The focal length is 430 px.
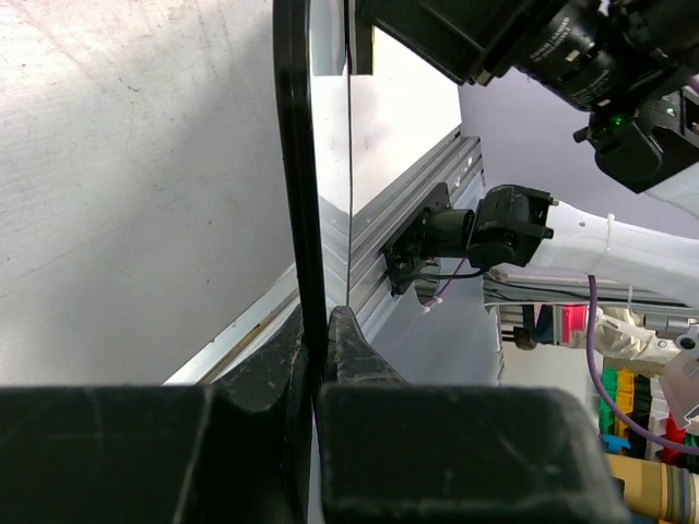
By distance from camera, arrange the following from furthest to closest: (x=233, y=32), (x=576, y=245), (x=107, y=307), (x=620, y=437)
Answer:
(x=620, y=437) > (x=576, y=245) > (x=233, y=32) > (x=107, y=307)

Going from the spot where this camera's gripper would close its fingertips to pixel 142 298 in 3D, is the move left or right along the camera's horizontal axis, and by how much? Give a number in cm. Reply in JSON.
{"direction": "left", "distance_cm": 10.7}

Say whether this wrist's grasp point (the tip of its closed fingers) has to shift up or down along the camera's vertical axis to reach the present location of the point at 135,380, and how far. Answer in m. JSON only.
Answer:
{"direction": "down", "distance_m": 0.048}

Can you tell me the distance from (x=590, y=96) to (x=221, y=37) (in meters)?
0.27

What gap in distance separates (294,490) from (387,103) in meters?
0.46

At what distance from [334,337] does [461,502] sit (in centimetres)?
8.2

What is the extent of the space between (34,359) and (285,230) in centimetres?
18.9

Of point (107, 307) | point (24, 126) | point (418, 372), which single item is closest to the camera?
point (24, 126)

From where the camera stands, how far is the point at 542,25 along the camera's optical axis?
256 mm

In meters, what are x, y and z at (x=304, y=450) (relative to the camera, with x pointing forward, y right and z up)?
(0.103, -0.009, -0.044)

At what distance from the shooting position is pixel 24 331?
193 millimetres

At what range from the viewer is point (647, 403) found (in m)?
2.42

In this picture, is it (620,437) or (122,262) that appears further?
(620,437)

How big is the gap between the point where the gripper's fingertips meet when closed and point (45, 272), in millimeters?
143

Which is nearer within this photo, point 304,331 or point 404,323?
point 304,331

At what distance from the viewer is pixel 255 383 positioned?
81 millimetres

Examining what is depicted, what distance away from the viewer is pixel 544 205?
18.33 inches

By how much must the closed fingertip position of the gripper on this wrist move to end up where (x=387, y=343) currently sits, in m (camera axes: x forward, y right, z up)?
(0.355, 0.059, -0.074)

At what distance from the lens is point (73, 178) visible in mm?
207

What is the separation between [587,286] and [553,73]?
59.0 centimetres

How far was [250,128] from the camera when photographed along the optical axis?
304 mm

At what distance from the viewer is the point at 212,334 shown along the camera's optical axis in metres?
0.28

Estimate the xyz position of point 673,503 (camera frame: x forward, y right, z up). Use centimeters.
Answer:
(188.8, 147.4, -105.5)

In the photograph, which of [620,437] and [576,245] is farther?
[620,437]

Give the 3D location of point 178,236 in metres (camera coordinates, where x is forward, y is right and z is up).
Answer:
(0.259, -0.099, 0.018)

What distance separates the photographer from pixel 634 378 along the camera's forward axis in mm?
2495

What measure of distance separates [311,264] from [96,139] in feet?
0.59
